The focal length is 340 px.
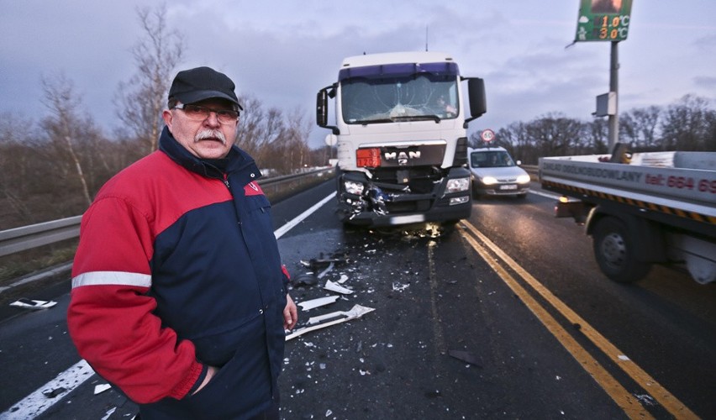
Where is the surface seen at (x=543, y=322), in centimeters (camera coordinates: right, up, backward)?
(181, -110, -330)

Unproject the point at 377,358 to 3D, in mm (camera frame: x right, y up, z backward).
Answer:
(166, -1245, -2844)

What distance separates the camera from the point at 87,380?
2.62m

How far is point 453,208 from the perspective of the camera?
5.99 metres

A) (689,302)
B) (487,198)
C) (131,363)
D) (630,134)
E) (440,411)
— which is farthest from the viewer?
(630,134)

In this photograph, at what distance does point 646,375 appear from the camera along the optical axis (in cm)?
249

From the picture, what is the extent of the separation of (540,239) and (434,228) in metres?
2.05

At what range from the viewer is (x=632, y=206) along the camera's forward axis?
3.83 m

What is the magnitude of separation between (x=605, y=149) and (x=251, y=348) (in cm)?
5747

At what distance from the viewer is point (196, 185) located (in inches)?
53.3

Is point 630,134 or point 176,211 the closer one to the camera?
point 176,211

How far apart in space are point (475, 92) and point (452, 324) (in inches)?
186

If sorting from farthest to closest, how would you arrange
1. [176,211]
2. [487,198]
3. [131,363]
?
1. [487,198]
2. [176,211]
3. [131,363]

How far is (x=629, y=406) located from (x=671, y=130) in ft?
151

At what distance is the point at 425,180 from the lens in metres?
6.10

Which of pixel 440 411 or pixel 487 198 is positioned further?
pixel 487 198

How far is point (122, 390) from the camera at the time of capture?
1.10 m

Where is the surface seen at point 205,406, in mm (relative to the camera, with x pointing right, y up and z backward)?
(-601, -776, -1335)

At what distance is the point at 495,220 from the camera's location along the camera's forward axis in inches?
320

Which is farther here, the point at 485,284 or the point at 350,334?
the point at 485,284

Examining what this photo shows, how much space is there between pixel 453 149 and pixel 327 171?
2997 centimetres

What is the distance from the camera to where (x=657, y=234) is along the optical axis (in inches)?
146

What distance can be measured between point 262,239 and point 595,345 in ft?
9.80
